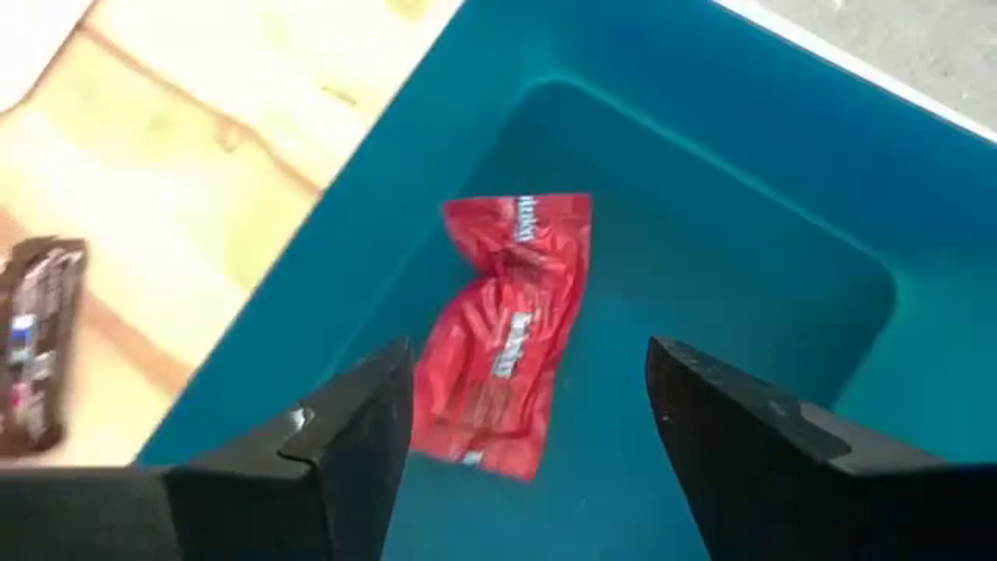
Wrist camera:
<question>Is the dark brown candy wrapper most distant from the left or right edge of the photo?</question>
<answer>Right</answer>
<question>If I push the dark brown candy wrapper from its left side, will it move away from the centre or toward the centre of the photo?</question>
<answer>Toward the centre</answer>
